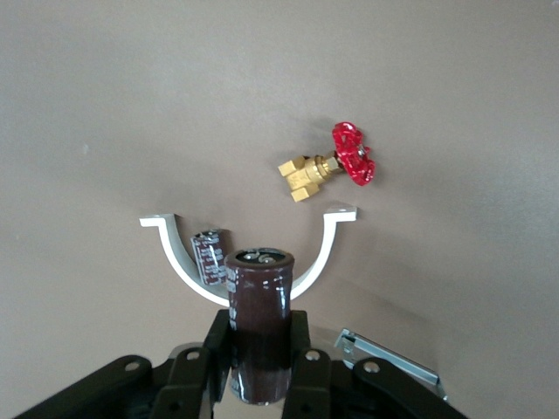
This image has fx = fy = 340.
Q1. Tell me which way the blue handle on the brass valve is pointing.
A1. The valve's handle is red, not blue.

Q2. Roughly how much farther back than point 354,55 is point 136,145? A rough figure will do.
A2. 5 centimetres

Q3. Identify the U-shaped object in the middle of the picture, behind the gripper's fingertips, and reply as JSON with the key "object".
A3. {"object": "white curved bracket"}

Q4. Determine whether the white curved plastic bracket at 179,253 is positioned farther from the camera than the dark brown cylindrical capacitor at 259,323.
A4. yep

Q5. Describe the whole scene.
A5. A black gripper reaches in from the bottom edge, with a large dark brown capacitor between its fingers. Around it on a plain greyish surface are a smaller capacitor, a white curved bracket, a brass valve with a red handle, and a silver metal piece at the lower right.

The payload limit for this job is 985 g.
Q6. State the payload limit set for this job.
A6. The payload limit is 985 g.

